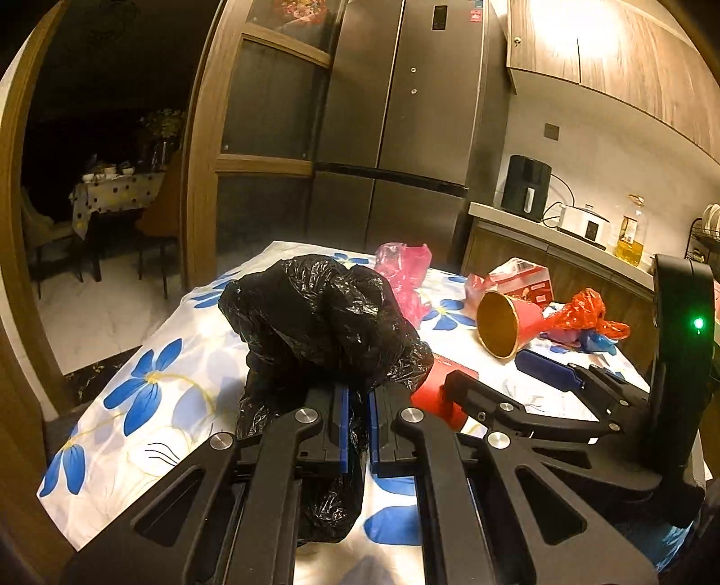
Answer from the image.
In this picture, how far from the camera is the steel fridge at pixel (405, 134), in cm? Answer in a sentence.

Along the camera's viewing axis, the steel fridge at pixel (405, 134) is 91.4 centimetres out.

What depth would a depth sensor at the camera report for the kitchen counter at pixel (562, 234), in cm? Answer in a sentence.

The photo places the kitchen counter at pixel (562, 234) at a depth of 78.0 centimetres.

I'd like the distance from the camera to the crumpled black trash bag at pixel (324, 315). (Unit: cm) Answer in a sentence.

The estimated depth of the crumpled black trash bag at pixel (324, 315) from the camera is 9.6 centimetres.

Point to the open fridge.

This photo doesn't show any open fridge.

